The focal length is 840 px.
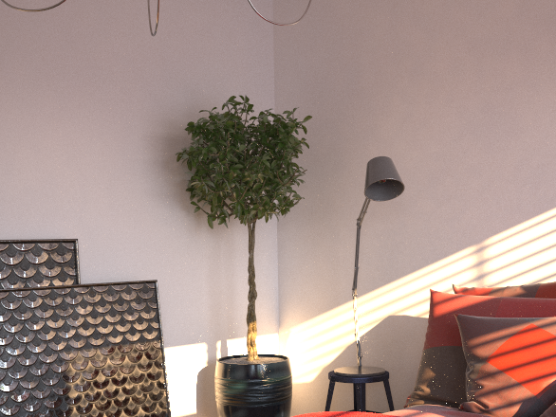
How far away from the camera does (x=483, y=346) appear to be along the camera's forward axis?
11.0ft

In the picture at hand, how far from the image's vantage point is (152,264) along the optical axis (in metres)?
4.71

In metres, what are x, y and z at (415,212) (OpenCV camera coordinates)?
(0.75, 0.02, 4.61)

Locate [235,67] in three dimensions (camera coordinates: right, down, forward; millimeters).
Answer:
(-254, -851, 5206)

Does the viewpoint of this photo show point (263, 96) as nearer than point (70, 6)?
No

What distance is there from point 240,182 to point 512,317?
182 centimetres

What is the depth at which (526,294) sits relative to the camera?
3.81 metres

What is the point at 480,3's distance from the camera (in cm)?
435

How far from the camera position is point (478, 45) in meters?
4.35

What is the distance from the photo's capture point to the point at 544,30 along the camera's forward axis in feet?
13.4

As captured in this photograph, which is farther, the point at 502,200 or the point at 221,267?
the point at 221,267

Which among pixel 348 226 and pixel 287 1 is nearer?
pixel 348 226

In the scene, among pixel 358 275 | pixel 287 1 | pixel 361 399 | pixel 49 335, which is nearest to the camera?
pixel 49 335

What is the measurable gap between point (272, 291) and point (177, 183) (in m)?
0.99

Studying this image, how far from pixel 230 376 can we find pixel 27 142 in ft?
5.27

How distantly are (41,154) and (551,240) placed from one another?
100 inches

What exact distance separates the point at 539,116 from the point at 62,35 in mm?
2419

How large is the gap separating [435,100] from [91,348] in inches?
87.2

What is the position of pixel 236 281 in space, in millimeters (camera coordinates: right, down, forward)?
(-252, 445, 5139)

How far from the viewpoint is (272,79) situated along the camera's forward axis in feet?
17.8

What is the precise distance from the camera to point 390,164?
4006 mm

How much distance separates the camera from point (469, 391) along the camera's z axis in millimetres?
3291

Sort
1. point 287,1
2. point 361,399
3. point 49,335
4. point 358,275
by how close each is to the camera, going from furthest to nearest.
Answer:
point 287,1 → point 358,275 → point 361,399 → point 49,335
